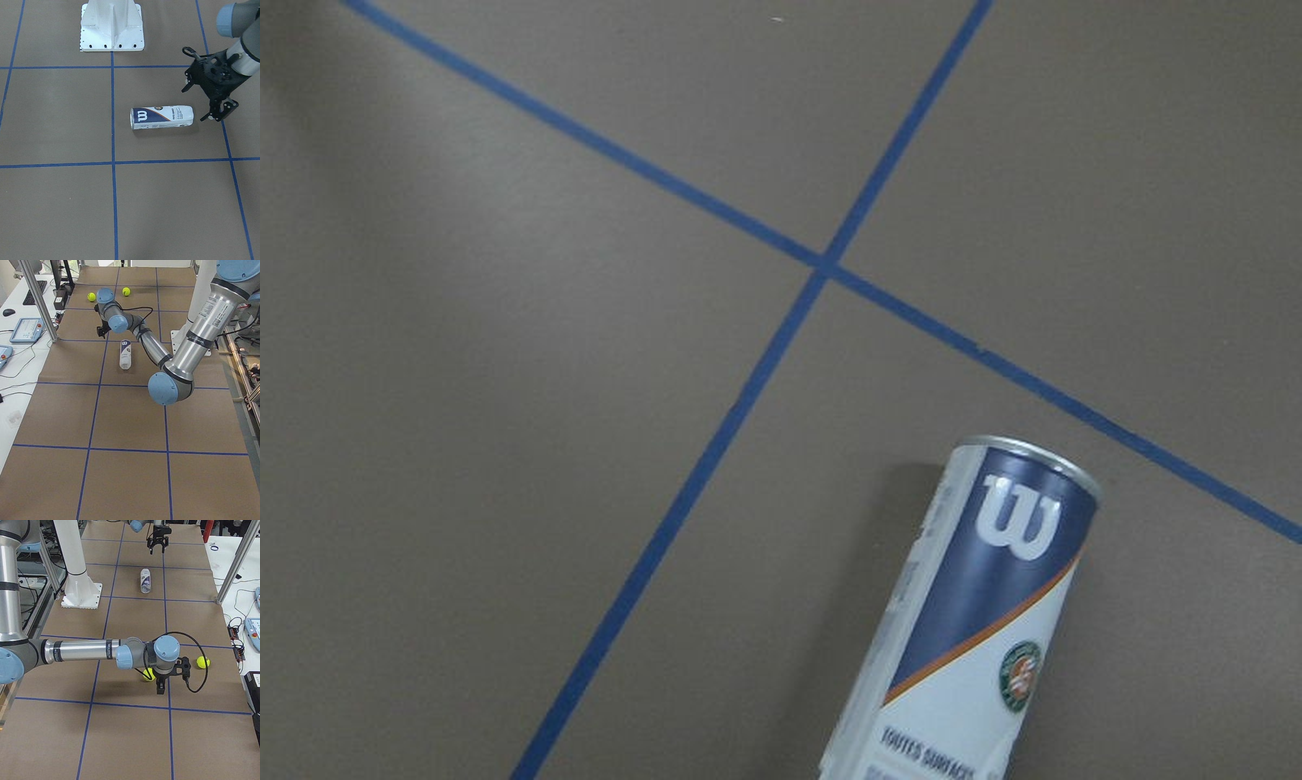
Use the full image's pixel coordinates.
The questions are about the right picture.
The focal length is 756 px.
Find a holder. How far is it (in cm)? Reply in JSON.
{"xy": [977, 636], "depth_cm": 32.7}
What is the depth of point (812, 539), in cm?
40.6
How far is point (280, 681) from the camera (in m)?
0.35
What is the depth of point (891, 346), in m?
0.44
